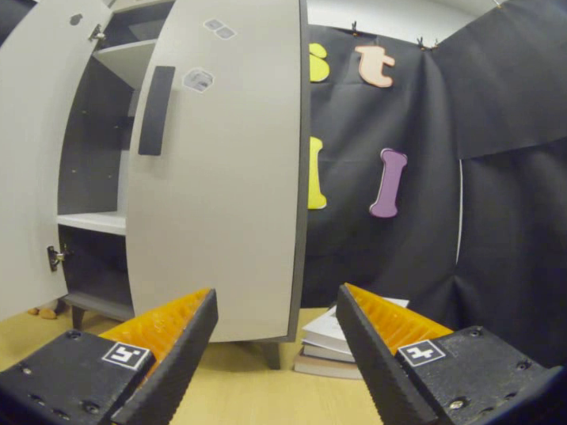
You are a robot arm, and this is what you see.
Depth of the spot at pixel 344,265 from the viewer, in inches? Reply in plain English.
Along the camera's viewing axis, the spot at pixel 344,265 is 37.6 in out.
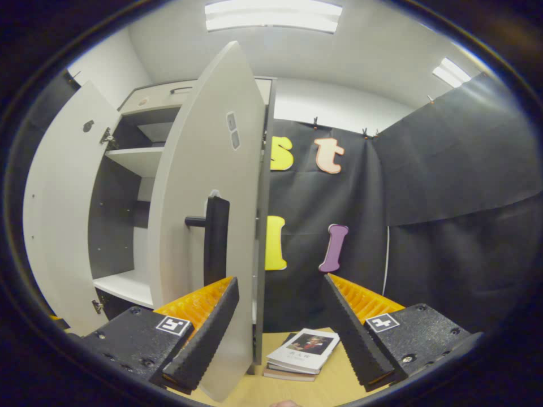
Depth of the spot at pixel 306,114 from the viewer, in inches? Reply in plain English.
Along the camera's viewing axis, the spot at pixel 306,114 is 45.1 in out.
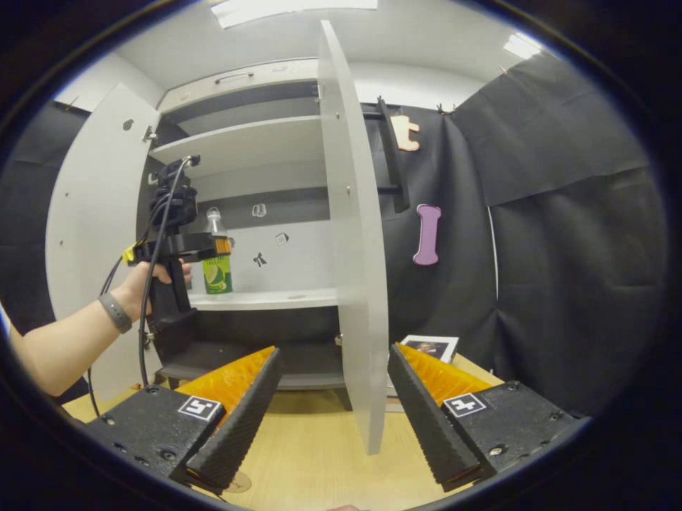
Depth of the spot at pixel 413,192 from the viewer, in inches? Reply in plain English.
Along the camera's viewing axis, the spot at pixel 413,192 is 37.0 in out.
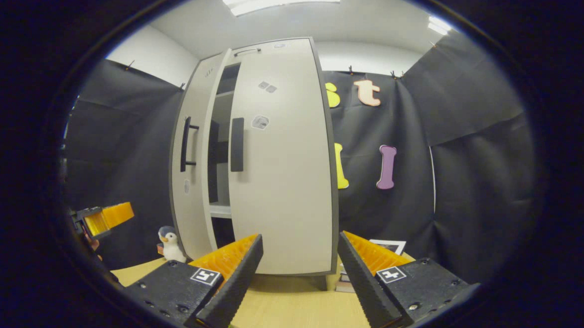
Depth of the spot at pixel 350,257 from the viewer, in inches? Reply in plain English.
Along the camera's viewing axis, the spot at pixel 350,257 is 3.9 in out.
